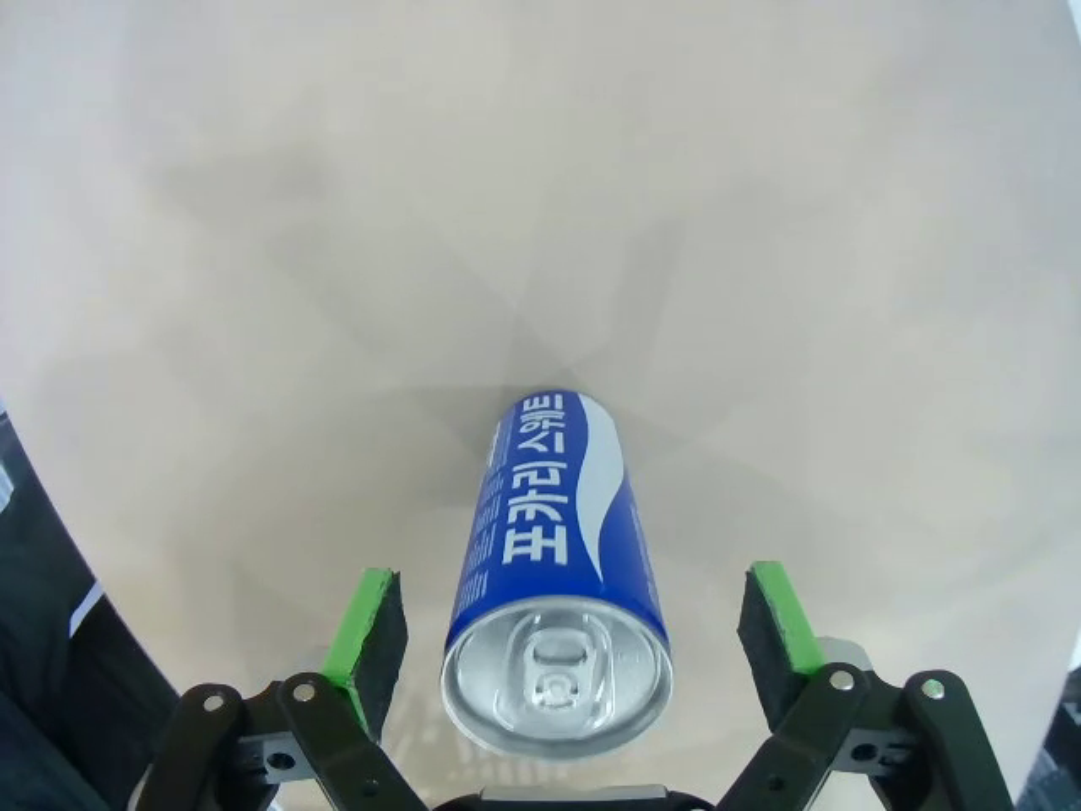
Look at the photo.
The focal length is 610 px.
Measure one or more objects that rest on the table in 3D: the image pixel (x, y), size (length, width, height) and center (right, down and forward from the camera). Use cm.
1. blue beverage can: [558, 641]; [5.4, 5.0, 12.7]; [0.5, 3.7, 18.4] cm

